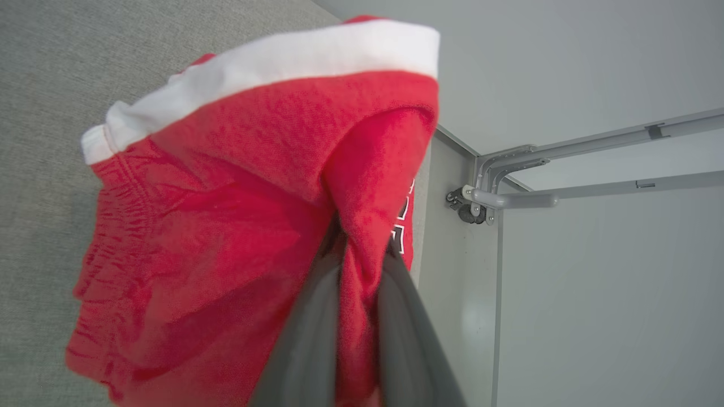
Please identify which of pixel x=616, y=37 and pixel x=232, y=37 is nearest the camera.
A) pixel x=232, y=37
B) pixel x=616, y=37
A) pixel x=232, y=37
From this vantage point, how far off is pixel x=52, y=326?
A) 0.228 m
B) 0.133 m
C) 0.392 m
B) 0.133 m
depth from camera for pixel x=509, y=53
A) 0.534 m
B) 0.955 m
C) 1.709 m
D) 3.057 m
A) 0.534 m
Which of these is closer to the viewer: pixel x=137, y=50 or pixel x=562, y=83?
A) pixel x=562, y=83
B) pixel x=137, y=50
B) pixel x=137, y=50
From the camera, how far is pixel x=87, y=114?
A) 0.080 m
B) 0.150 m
B) 0.150 m
